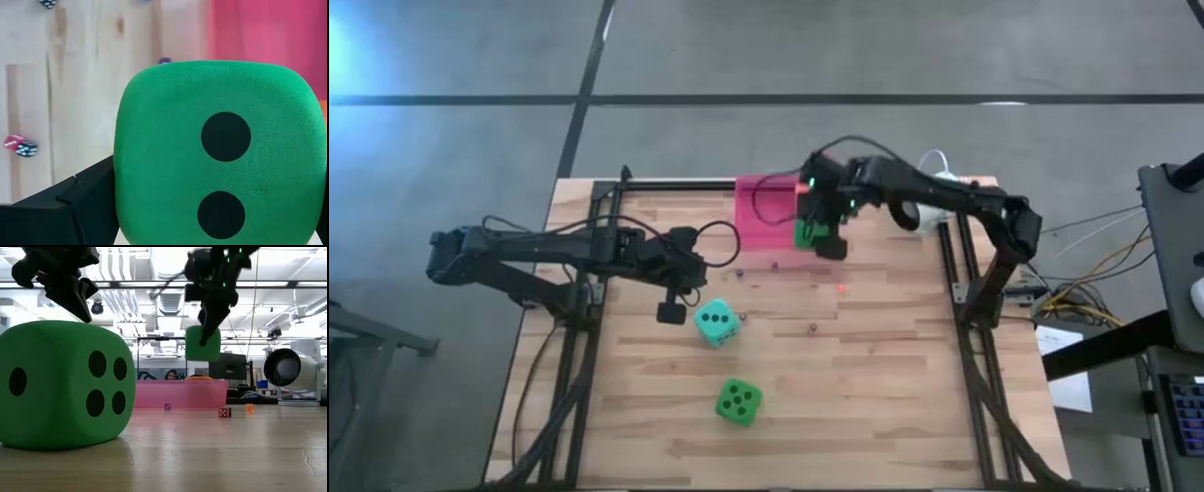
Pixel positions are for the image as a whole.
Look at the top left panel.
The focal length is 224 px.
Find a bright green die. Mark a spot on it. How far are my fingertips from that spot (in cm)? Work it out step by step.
Where the fingertips would meet: pixel (217, 159), depth ≈ 10.9 cm
Bright green die: pixel (221, 150), depth ≈ 7.5 cm
Forward = object depth − fingertip depth = 7.5 − 10.9 = -3.4 cm
Right of the fingertips ≈ -0.2 cm
Down from the fingertips ≈ -0.9 cm
Distance = √(forward² + right² + down²) = √((-3.4)² + (-0.2)² + (-0.9)²) = 3.5 cm
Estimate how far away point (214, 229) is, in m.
0.08
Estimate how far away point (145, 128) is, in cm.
7.4
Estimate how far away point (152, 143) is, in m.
0.07
